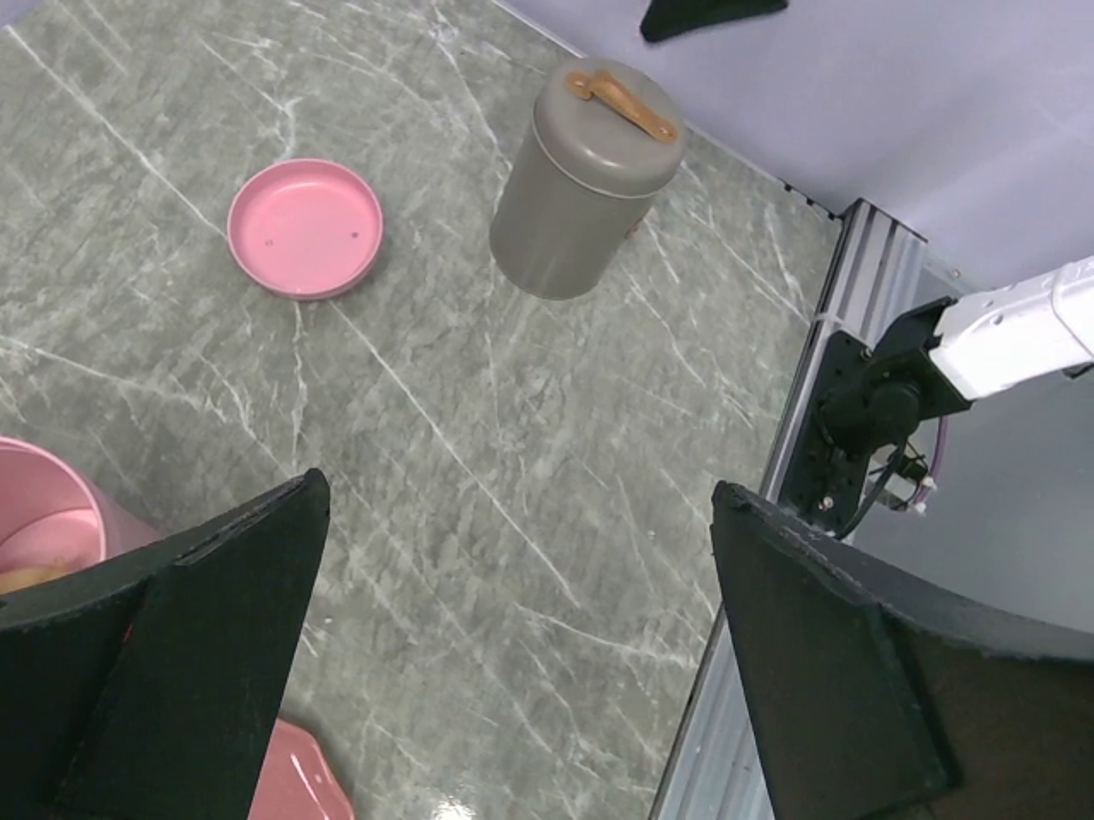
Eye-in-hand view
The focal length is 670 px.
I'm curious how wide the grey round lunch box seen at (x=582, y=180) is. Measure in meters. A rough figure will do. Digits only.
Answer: 0.10
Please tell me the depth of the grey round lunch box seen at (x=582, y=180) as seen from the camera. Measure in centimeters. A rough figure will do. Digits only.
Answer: 44
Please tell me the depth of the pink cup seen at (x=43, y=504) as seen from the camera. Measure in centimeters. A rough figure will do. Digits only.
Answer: 38
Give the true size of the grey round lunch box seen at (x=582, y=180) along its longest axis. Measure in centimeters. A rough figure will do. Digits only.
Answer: 19
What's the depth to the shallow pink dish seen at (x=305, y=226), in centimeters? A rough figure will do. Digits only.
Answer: 52
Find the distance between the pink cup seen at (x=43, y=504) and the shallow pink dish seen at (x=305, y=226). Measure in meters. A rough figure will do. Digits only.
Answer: 0.26
